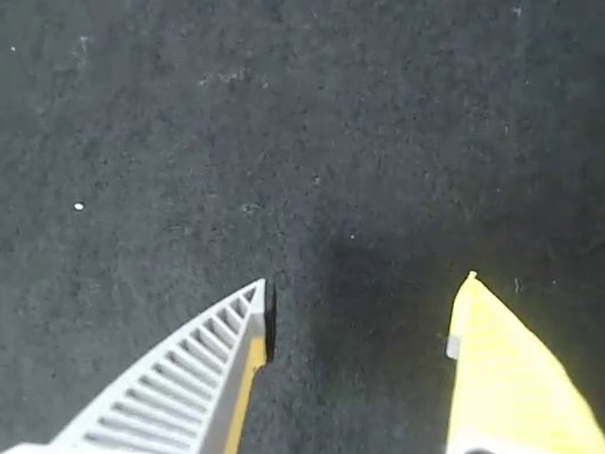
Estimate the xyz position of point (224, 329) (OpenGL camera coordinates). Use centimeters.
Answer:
(-1.6, -2.1, -10.7)

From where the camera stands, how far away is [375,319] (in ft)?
0.479

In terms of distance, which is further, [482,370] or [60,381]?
[60,381]

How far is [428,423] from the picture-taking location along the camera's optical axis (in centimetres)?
14.5

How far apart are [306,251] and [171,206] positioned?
0.041 metres

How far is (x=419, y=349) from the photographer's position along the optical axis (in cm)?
14.5

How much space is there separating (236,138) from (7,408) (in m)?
0.104

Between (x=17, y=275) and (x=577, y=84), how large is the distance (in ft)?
0.546

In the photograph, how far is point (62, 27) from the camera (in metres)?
0.151

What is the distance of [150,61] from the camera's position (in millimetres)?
150

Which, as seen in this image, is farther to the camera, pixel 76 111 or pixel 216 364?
pixel 76 111

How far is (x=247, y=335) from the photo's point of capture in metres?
0.108

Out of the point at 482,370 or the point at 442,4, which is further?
the point at 442,4

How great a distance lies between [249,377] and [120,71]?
96 mm

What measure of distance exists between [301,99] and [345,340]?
0.224 feet

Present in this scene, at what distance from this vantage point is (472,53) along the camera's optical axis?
0.144 meters

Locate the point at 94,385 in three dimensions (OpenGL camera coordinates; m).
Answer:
(-0.060, -0.046, -0.153)

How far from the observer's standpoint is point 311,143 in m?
0.147

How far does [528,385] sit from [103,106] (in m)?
0.129

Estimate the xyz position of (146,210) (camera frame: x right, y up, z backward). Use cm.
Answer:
(-4.5, 0.5, -15.0)

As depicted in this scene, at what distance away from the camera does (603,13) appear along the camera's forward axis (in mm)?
142
